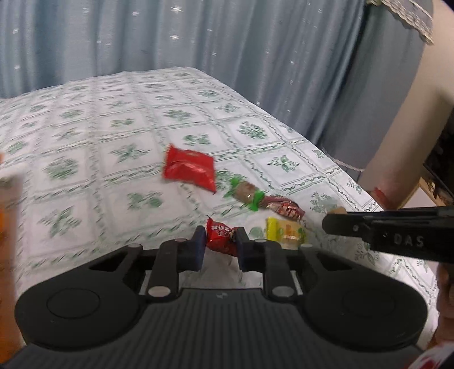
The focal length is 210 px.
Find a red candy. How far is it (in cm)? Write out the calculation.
Position in the image: (185, 165)
Endpoints: (165, 160), (214, 174)
Span in pixels = sqrt((214 - 165)**2 + (174 - 160)**2) = 51 px
Actual span ~ 5.8 cm
Distance from the camera = focal length * actual span / span in pixels = 210 * 5.8 / 51 = 23.9 cm
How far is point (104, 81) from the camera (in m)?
0.476
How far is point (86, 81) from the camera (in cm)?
47.5
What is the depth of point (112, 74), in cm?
57.2
